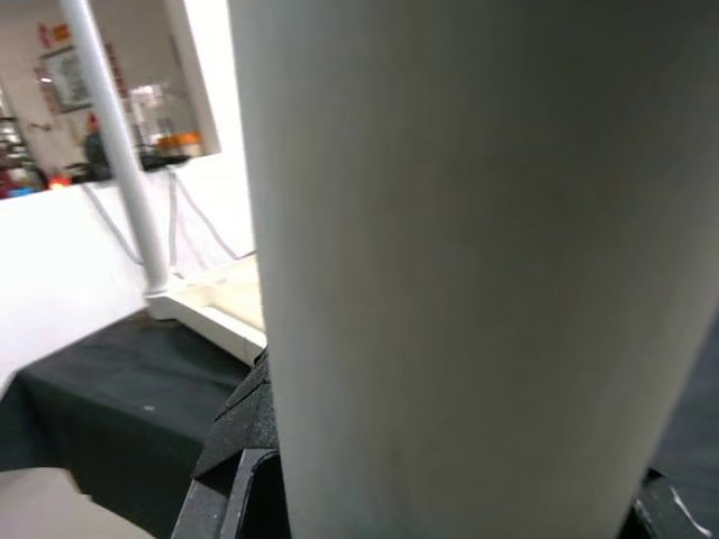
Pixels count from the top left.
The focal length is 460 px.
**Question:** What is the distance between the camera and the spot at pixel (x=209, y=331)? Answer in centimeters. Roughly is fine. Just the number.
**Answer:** 53

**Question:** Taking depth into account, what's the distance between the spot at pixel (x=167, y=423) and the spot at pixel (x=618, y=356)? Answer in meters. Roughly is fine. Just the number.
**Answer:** 0.43

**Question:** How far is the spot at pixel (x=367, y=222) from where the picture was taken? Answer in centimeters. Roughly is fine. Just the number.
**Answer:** 5

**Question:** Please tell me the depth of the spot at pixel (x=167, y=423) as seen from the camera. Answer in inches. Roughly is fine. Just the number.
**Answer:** 16

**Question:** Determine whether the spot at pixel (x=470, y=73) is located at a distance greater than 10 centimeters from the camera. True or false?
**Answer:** false

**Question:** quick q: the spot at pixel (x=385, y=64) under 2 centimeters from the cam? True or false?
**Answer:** false

